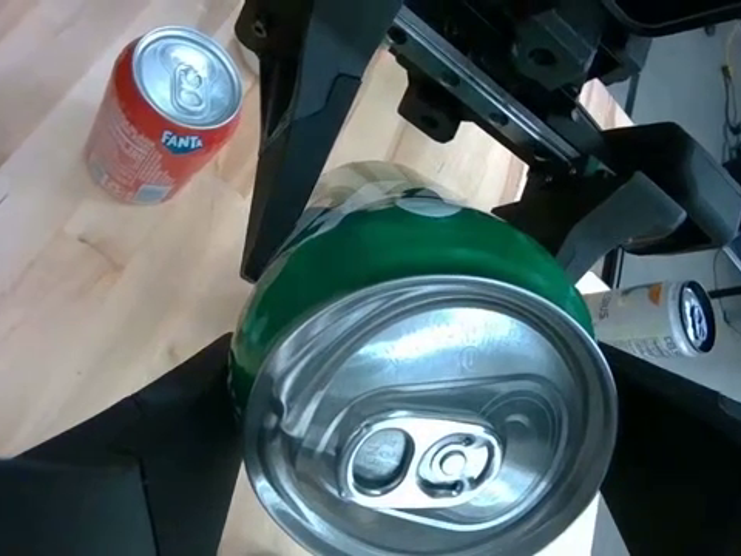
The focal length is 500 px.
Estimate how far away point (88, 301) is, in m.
0.313
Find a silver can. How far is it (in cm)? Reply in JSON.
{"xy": [653, 317], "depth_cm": 33.8}
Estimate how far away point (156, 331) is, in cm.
33.3
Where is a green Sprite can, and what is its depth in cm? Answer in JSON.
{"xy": [425, 386], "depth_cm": 7.0}
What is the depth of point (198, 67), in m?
0.251
